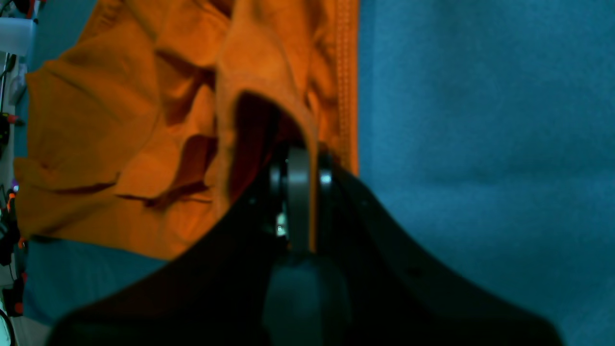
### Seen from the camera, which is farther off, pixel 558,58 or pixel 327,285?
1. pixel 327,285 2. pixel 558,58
1

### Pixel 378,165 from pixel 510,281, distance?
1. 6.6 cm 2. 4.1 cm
1

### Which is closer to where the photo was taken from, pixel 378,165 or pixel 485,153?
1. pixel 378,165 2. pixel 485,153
2

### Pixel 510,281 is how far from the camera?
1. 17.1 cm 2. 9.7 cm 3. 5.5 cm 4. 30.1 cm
2

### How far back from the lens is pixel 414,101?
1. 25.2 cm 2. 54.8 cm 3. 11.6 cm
3

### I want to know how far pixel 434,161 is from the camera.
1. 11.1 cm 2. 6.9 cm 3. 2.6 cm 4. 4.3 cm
1

